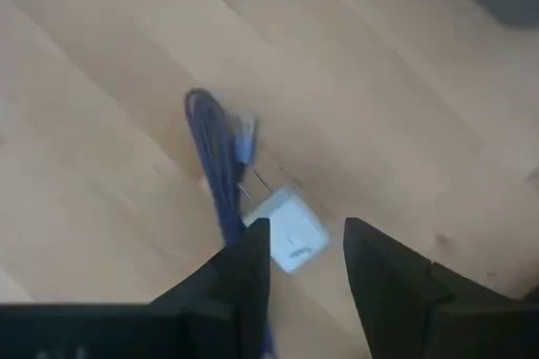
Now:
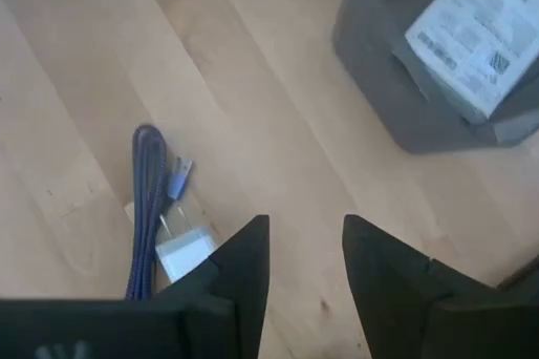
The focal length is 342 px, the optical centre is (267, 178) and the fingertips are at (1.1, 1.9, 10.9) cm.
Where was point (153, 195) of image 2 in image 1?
[222, 165]
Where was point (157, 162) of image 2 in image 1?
[217, 128]
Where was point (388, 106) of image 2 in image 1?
out of view
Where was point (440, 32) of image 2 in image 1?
out of view
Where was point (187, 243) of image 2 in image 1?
[275, 207]
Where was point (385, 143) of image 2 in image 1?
[484, 23]
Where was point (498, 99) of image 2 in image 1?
out of view
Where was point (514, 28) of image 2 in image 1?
out of view
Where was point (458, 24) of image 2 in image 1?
out of view
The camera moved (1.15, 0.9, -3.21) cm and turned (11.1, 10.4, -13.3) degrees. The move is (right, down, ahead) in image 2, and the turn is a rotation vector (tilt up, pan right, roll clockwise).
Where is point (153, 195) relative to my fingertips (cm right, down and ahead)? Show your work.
Same point in image 1: (222, 165)
Lens distortion: small
Corrected for the turn = (222, 165) rotated by (-11.1, -10.4, 13.3) degrees = (153, 214)
Disparity in y = 214 - 195 = 19 px
Pixels from centre = 214 - 178 = 36 px
Depth = (focal length * move down - pixels from centre * move ahead) / disparity = (342 * 0.9 - 36 * (-3.21)) / 19 = (307.8 - (-115.56)) / 19 = 423.36 / 19 = 22.3 cm
Right of the camera = (x - centre x) * depth / focal length = (153 - 267) * 22.3 / 342 = -7.4 cm
Down from the camera = (y - centre y) * depth / focal length = (195 - 178) * 22.3 / 342 = 1.1 cm
Offset = (right, down, depth) - fingertips = (-7.4, 1.1, 22.3) - (1.1, 1.9, 10.9) = (-8.5, -0.8, 11.4) cm
Would the fingertips close on that exact spot? no
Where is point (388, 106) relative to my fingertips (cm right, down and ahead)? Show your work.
Same point in image 1: out of view, so can't triangulate
Depth by eye: about 24.9 cm
Right of the camera = (x - centre x) * depth / focal length = (388 - 267) * 24.9 / 342 = 8.8 cm
Down from the camera = (y - centre y) * depth / focal length = (106 - 178) * 24.9 / 342 = -5.2 cm
Offset = (right, down, depth) - fingertips = (8.8, -5.2, 24.9) - (1.1, 1.9, 10.9) = (7.7, -7.1, 14.0) cm
Would the fingertips close on that exact spot? no
